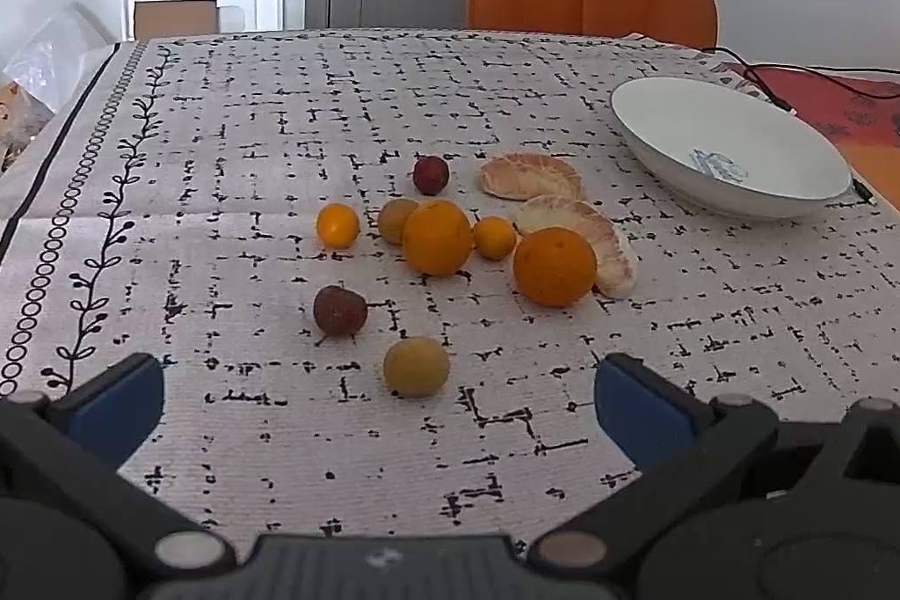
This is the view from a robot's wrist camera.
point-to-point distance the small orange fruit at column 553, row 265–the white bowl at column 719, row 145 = 0.29 metres
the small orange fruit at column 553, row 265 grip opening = 0.04 metres
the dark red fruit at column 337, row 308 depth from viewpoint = 0.30 metres
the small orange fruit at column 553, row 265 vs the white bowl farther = the white bowl
